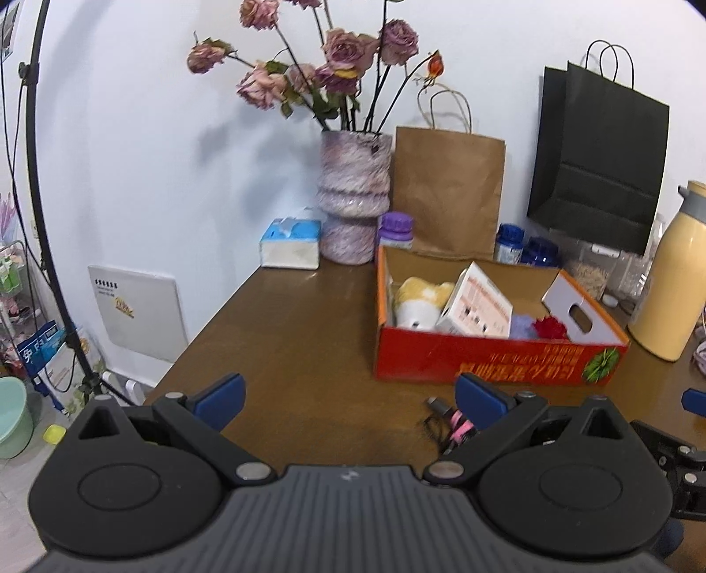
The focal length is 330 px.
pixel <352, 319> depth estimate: 45.1 centimeters
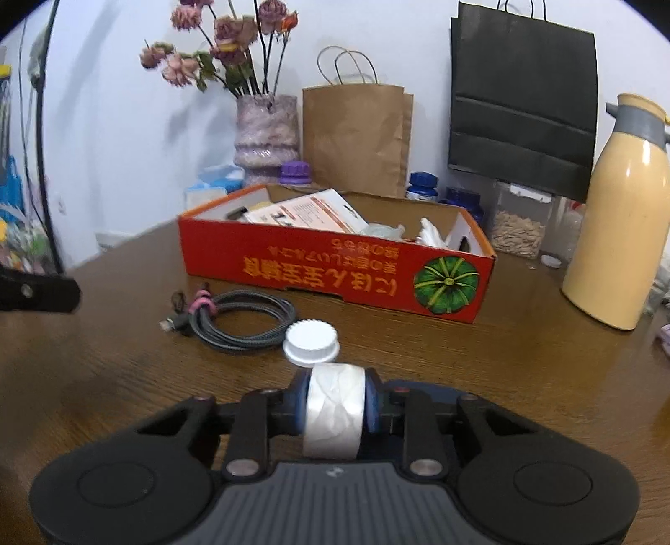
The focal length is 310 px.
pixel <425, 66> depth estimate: 46.6 centimeters
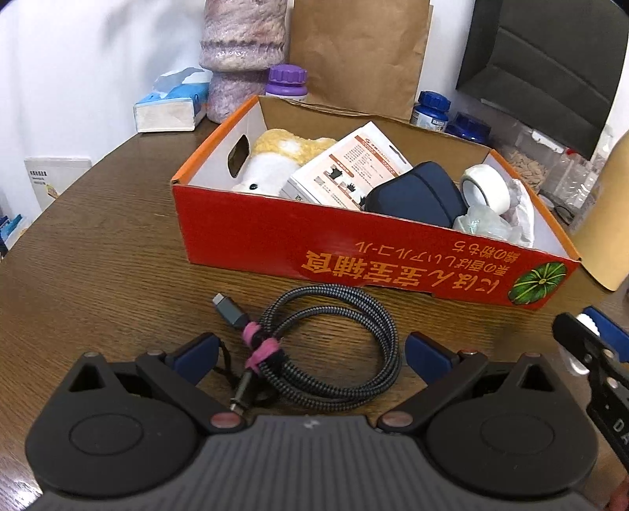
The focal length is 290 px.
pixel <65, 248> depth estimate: 20.4 centimeters
